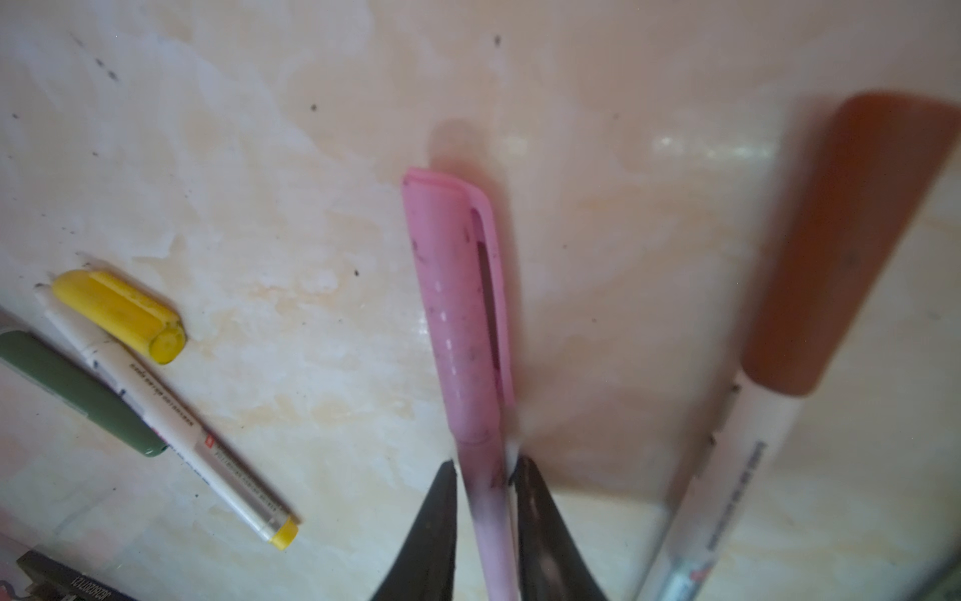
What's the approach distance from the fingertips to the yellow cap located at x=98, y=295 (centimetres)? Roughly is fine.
About 3 cm.

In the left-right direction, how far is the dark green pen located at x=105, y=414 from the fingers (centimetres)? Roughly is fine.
16 cm to the left.

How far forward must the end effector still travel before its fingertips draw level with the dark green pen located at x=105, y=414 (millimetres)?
About 42 mm.

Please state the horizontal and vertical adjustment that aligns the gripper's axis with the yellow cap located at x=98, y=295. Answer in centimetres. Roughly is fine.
12 cm to the left, 4 cm up.

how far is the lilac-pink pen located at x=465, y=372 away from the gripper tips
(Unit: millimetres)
About 41 mm.

